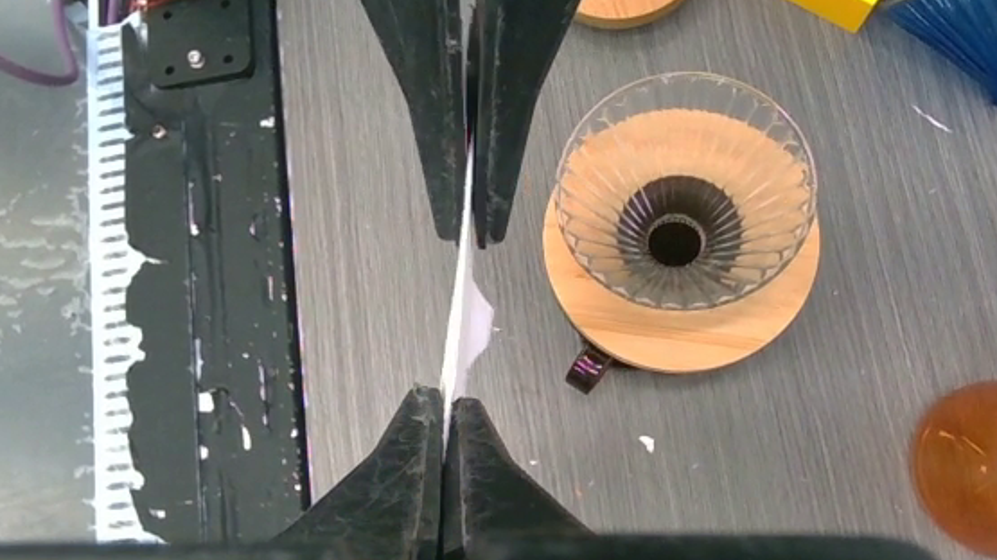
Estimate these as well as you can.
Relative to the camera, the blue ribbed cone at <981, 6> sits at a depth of 0.377 metres.
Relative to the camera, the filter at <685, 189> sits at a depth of 0.346 metres.
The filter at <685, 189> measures 0.106 metres across.
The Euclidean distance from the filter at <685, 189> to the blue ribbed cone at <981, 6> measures 0.185 metres.
